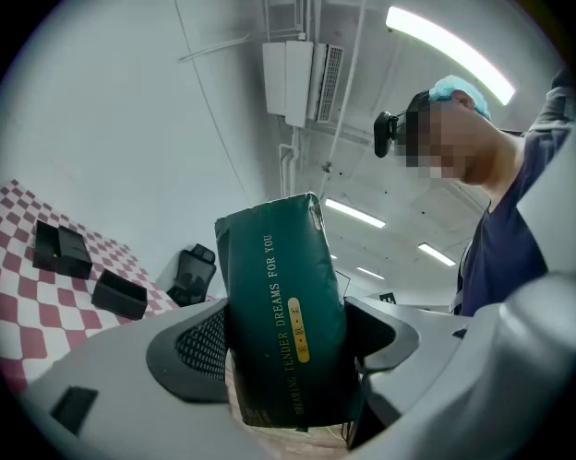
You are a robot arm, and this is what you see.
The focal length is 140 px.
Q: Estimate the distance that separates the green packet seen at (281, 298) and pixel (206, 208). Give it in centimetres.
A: 178.9 cm
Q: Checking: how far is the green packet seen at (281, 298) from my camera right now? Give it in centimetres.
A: 8.9 cm
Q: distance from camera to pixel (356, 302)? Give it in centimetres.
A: 8.9 cm
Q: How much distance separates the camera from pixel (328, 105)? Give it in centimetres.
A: 122.6 cm
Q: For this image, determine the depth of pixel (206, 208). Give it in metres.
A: 1.547 m
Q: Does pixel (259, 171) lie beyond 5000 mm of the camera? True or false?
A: false
